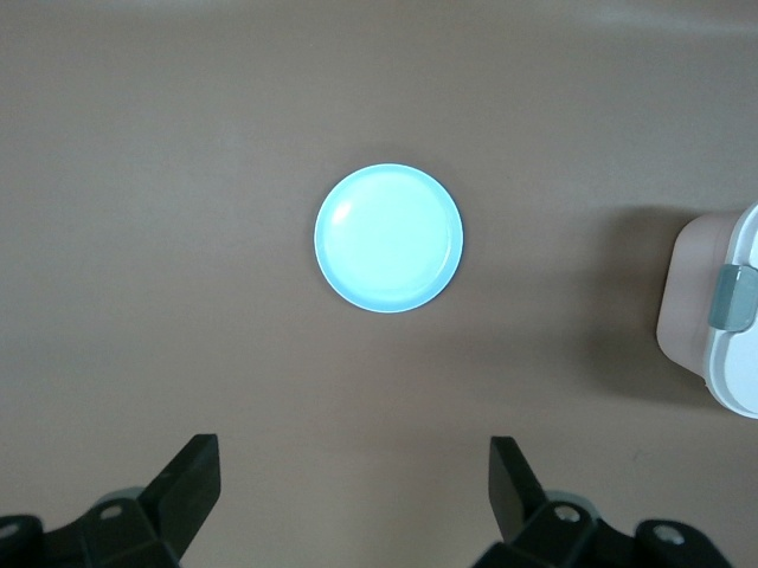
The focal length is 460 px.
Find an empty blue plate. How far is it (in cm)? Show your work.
Pixel: (389, 238)
Endpoints: (314, 238), (463, 238)
Size in the image = 463 − 314 = 149 px
True size ≈ 18.8 cm
Distance from the camera = focal length × true size / size in the image = 460 × 18.8 / 149 = 58.0 cm
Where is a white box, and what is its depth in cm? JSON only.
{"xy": [711, 320], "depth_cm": 45.8}
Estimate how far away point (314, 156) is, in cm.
57.9
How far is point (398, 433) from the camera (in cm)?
62.3
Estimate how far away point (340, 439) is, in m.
0.624
